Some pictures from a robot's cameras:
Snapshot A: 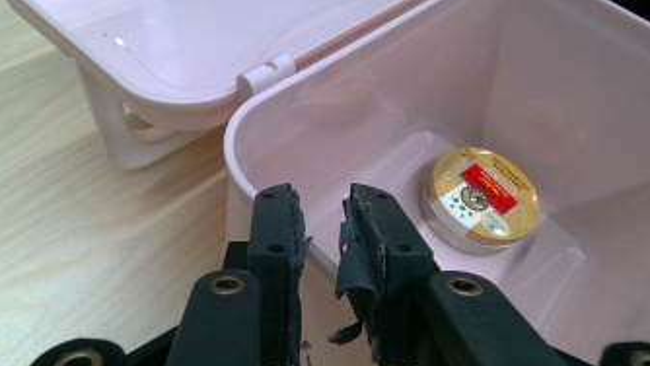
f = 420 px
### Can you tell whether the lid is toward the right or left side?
left

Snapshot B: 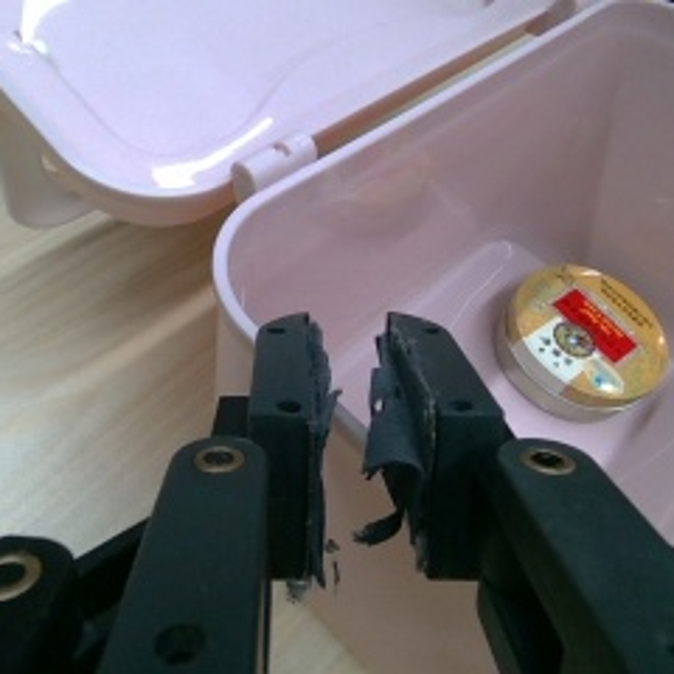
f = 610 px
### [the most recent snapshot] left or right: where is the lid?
left

